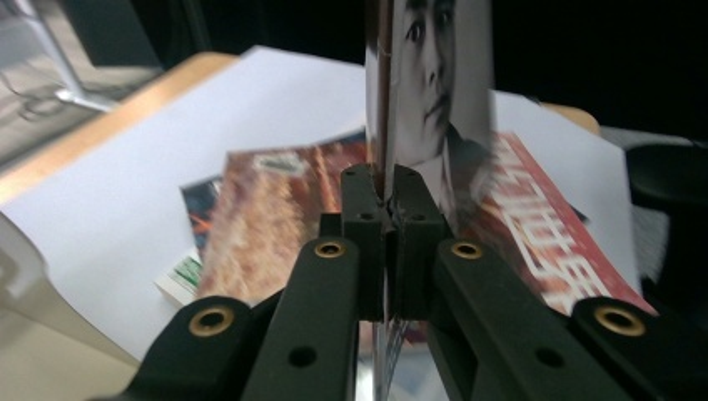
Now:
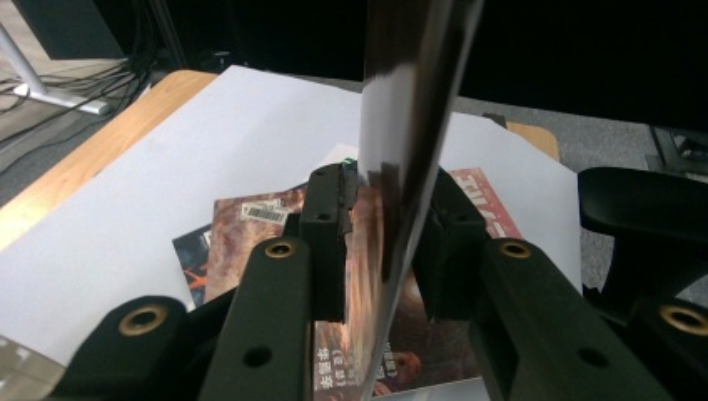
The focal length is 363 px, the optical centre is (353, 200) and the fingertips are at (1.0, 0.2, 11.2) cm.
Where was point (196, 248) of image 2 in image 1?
[204, 195]
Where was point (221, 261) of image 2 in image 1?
[228, 206]
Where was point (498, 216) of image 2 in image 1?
[535, 176]
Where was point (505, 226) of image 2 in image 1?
[544, 187]
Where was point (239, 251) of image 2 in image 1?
[249, 197]
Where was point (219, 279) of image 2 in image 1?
[225, 222]
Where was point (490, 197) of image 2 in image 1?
[525, 159]
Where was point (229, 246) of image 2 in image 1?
[239, 193]
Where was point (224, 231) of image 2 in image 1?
[235, 179]
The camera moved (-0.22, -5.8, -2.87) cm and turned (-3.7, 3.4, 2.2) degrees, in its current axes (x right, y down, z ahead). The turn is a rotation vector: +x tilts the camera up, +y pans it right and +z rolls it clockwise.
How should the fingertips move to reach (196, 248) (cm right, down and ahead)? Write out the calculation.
In image 1: (204, 195)
Lens distortion: small
Without the rotation = (204, 195) rotated by (3.7, -3.4, -2.2) degrees = (177, 177)
Parallax in y = 177 - 248 = -71 px
Pixels from centre = 177 - 200 = -23 px
Depth = (focal length * move down - pixels from centre * move ahead) / parallax = (363 * (-5.8) - (-23) * (-2.87)) / (-71) = (-2105.4 - 66.01) / (-71) = -2171.41 / (-71) = 30.6 cm
Right of the camera = (x - centre x) * depth / focal length = (196 - 353) * 30.6 / 363 = -13.2 cm
Down from the camera = (y - centre y) * depth / focal length = (248 - 200) * 30.6 / 363 = 4.0 cm
From the fingertips = (right, down, depth) - fingertips = (-13.2, 4.0, 30.6) - (1.0, 0.2, 11.2) = (-14.2, 3.8, 19.4) cm
Would closing now pinch that exact spot? no
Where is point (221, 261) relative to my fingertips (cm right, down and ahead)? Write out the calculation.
In image 1: (228, 206)
Lens distortion: small
Without the rotation = (228, 206) rotated by (3.7, -3.4, -2.2) degrees = (203, 188)
Parallax in y = 188 - 261 = -73 px
Pixels from centre = 188 - 200 = -12 px
Depth = (focal length * move down - pixels from centre * move ahead) / parallax = (363 * (-5.8) - (-12) * (-2.87)) / (-73) = (-2105.4 - 34.44) / (-73) = -2139.84 / (-73) = 29.3 cm
Right of the camera = (x - centre x) * depth / focal length = (221 - 353) * 29.3 / 363 = -10.7 cm
Down from the camera = (y - centre y) * depth / focal length = (261 - 200) * 29.3 / 363 = 4.9 cm
From the fingertips = (right, down, depth) - fingertips = (-10.7, 4.9, 29.3) - (1.0, 0.2, 11.2) = (-11.7, 4.7, 18.1) cm
Would closing now pinch that exact spot? no
